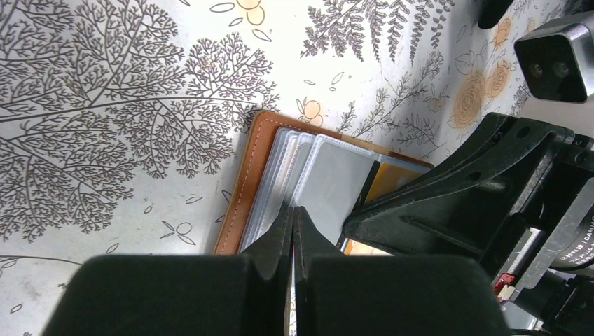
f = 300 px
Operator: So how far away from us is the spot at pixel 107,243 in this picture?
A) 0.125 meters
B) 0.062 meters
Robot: A
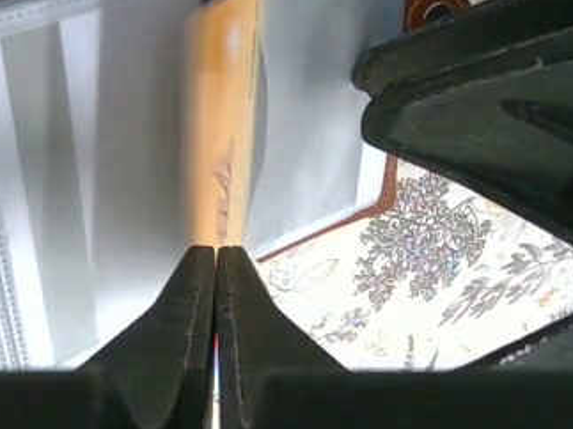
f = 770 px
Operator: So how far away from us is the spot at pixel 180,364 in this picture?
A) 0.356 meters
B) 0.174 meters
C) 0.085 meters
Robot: C
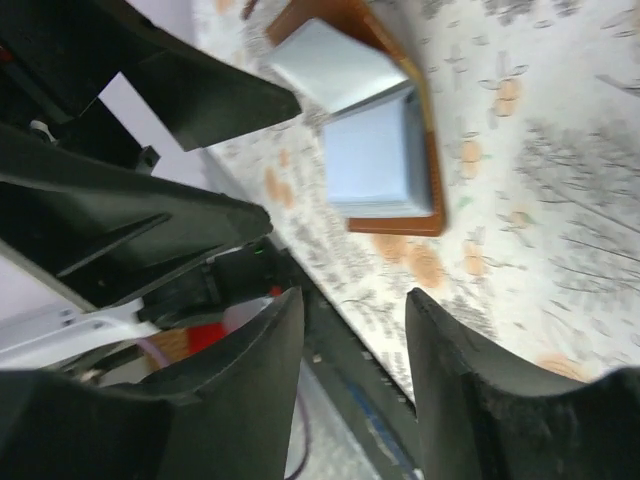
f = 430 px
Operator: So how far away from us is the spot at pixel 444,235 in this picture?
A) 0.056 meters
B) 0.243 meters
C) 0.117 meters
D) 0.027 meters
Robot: B
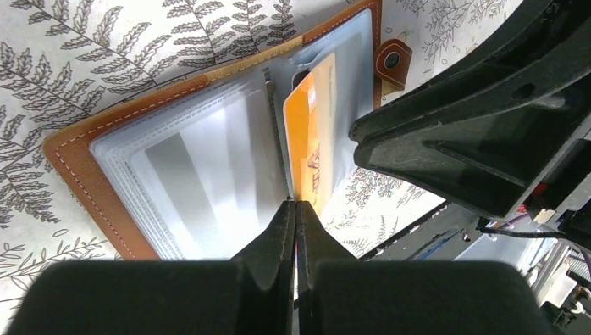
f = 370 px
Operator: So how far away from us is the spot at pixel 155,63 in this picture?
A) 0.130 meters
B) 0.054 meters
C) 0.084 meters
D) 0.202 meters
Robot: A
